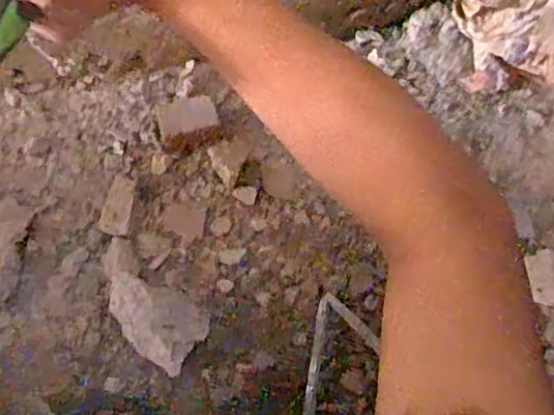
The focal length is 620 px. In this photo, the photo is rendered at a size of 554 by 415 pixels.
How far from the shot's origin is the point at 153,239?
715mm

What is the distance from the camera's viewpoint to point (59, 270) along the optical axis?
710 millimetres

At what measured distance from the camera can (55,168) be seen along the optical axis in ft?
2.408

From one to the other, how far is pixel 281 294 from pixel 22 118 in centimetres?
36.7

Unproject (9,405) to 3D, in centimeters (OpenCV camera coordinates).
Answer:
(-28.1, 20.9, 66.3)

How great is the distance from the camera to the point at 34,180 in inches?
28.76

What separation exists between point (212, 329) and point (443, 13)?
1.425 ft

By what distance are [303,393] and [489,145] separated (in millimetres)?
349

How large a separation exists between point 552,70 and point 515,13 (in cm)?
7.4

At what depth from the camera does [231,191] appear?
0.720 m

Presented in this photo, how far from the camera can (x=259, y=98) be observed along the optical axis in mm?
357

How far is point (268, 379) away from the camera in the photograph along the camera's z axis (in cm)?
67.8

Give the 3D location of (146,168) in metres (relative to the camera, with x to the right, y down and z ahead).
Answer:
(-0.153, -0.046, 0.730)

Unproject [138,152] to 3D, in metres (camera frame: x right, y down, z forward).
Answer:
(-0.162, -0.065, 0.733)

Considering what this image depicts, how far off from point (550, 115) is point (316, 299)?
0.339m

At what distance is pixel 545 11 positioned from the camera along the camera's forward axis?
1.986 ft

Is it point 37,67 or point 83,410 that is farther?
point 37,67

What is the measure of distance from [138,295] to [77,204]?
161 millimetres

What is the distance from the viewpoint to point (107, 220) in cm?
70.8

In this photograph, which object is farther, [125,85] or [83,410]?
[125,85]
